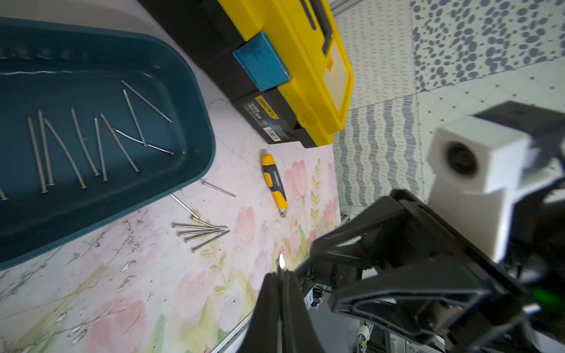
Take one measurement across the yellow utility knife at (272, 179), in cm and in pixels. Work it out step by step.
Real span ≈ 15.4 cm
Opposite edges: (263, 155), (286, 213)
Span in the image = √((286 − 263)² + (213 − 155)²) = 62 px
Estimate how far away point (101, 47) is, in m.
0.204
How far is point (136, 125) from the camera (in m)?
0.262
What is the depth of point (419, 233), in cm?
14.7
